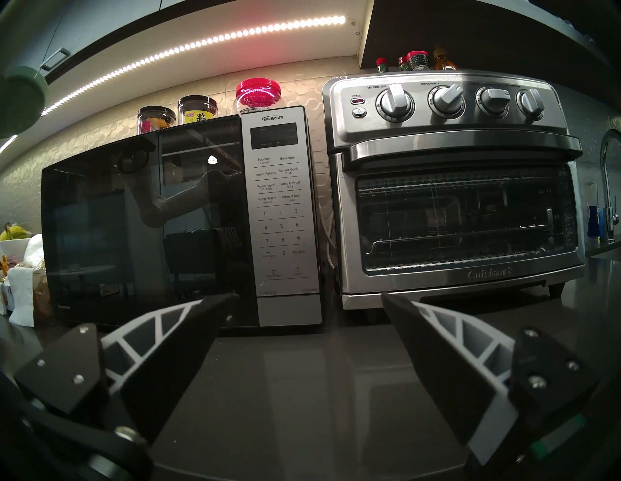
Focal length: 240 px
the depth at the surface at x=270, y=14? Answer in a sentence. The surface at x=270, y=14 is at a depth of 46.6 centimetres.
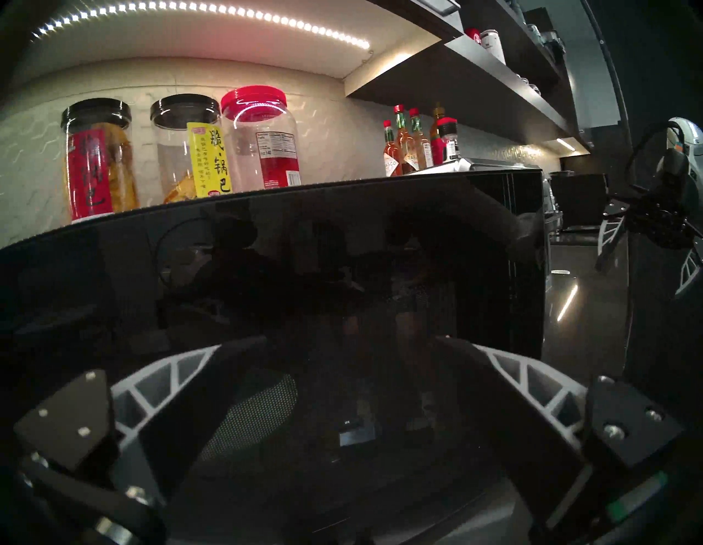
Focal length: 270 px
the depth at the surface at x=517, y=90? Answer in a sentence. The surface at x=517, y=90 is at a depth of 73.7 centimetres.
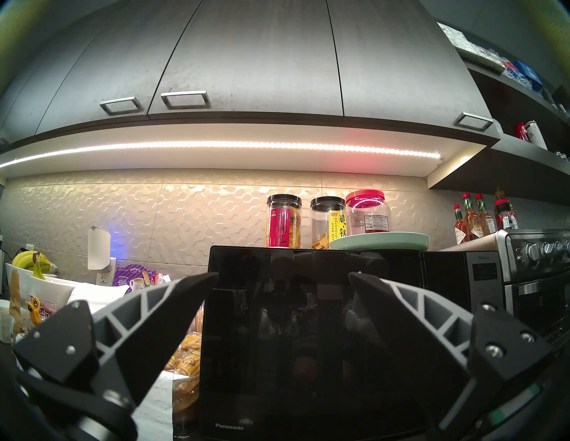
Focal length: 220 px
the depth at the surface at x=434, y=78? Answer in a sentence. The surface at x=434, y=78 is at a depth of 51.3 centimetres.
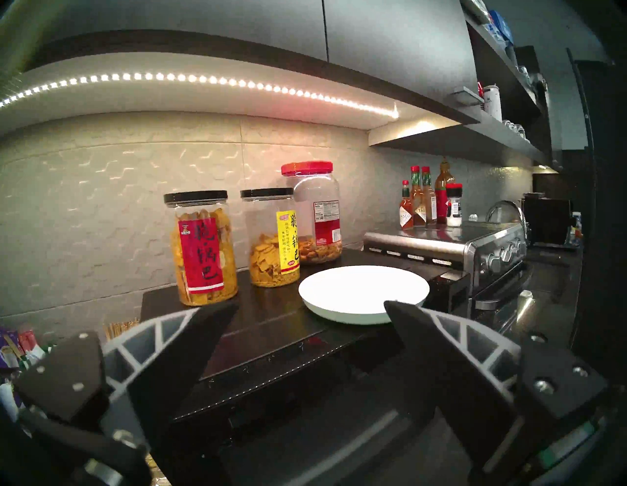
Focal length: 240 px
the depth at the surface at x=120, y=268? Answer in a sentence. The surface at x=120, y=268 is at a depth of 43.7 centimetres.
